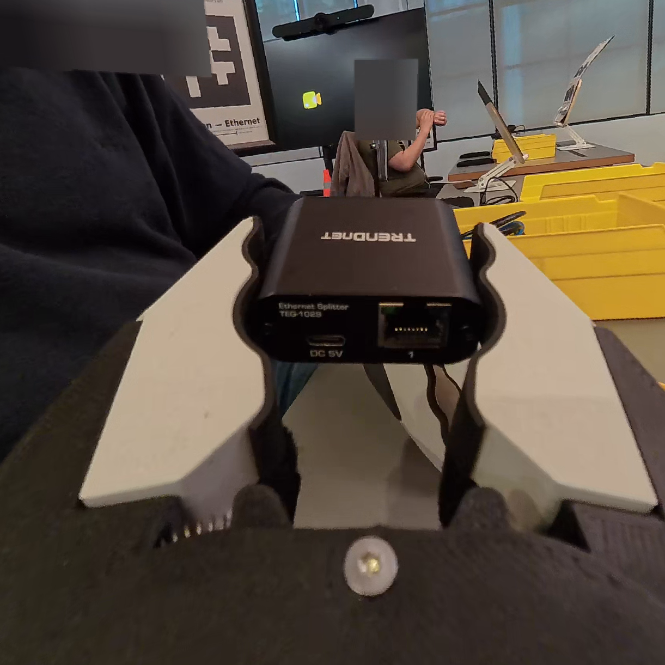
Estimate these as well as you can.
checking depth order, pixel (x=588, y=154) or pixel (x=69, y=414) nearer the camera? Tell me briefly.
Pixel (x=69, y=414) sits closer.
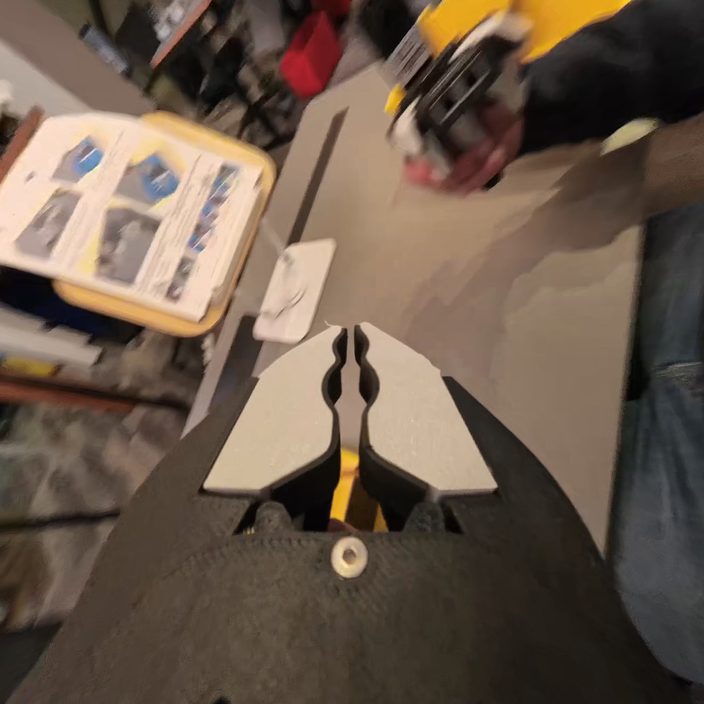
checking depth order, pixel (x=442, y=622) or pixel (x=136, y=233) nearer the camera? Tell me briefly.
Pixel (x=442, y=622) sits closer.
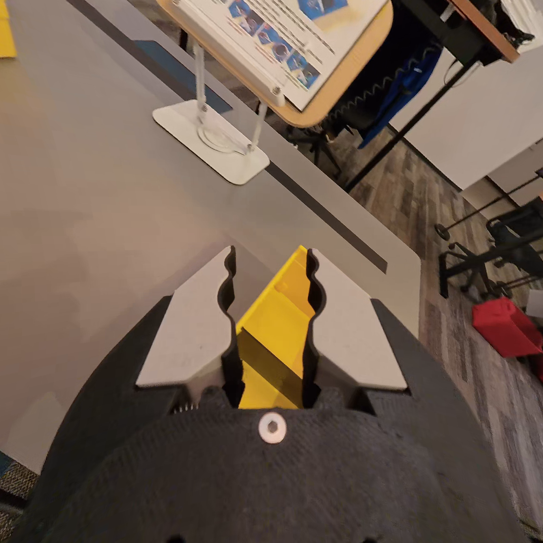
checking depth order, pixel (x=387, y=168) or pixel (x=107, y=385) nearer the camera? Tell me briefly.
Pixel (x=107, y=385) sits closer.
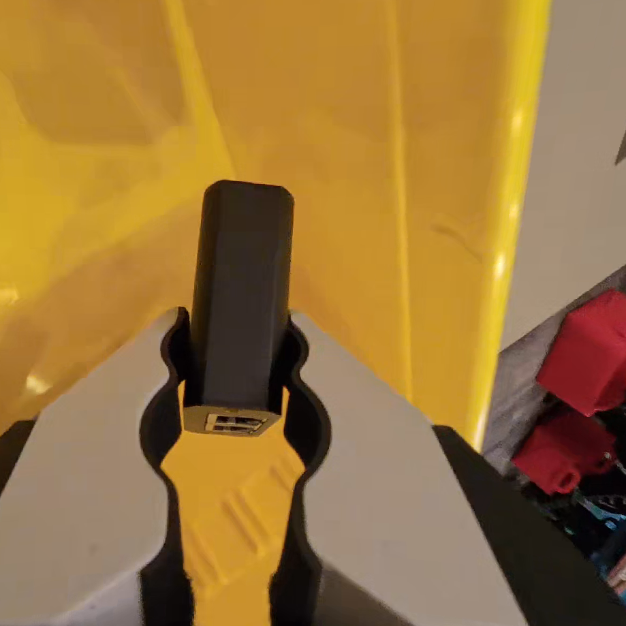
checking depth order, pixel (x=404, y=489) or pixel (x=554, y=36) nearer the camera? Tell me briefly.
Pixel (x=404, y=489) sits closer.
